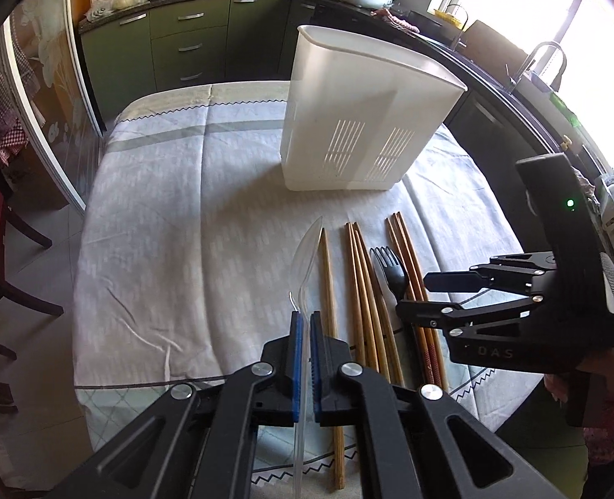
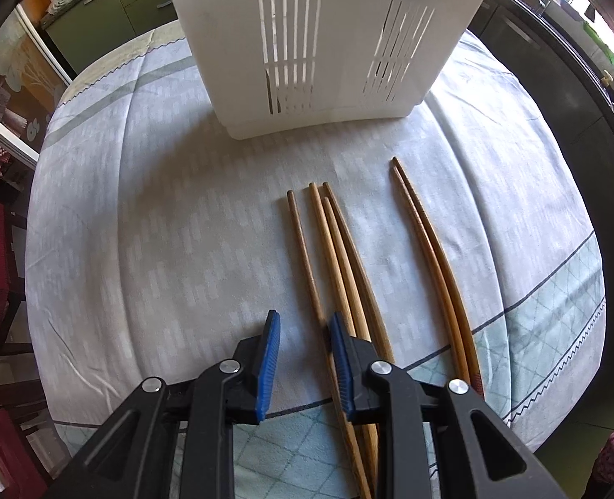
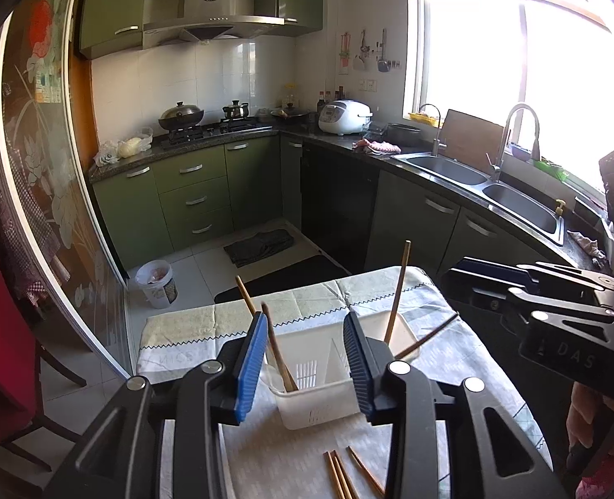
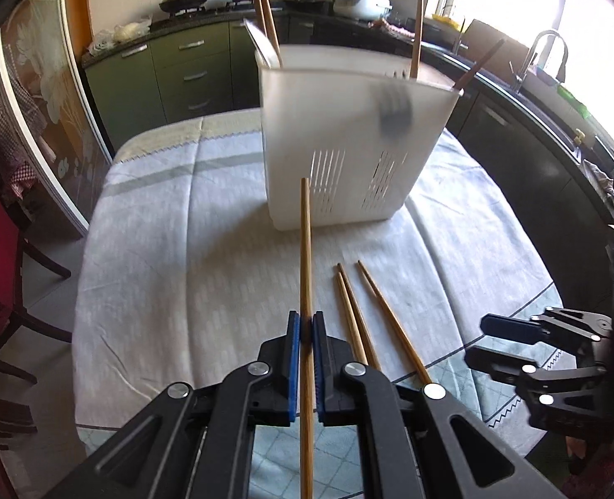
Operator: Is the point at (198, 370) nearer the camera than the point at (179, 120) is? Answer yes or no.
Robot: yes
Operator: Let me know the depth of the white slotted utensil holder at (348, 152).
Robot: 6.7 in
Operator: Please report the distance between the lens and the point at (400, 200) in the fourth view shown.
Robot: 9.4 in
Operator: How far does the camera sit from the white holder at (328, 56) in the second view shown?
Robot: 3.7 in
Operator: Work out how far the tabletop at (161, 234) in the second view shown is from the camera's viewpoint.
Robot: 5.3 in
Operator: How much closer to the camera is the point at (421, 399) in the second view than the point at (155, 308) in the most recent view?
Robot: 5.0 in
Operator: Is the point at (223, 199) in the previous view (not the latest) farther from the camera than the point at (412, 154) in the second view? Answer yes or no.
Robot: yes
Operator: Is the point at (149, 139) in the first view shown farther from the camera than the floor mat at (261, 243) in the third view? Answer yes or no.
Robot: no
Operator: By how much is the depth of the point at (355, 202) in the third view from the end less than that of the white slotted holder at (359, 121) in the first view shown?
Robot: 1.7 in
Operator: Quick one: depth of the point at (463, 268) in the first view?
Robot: 10.4 in
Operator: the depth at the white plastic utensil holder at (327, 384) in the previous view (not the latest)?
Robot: 7.3 in
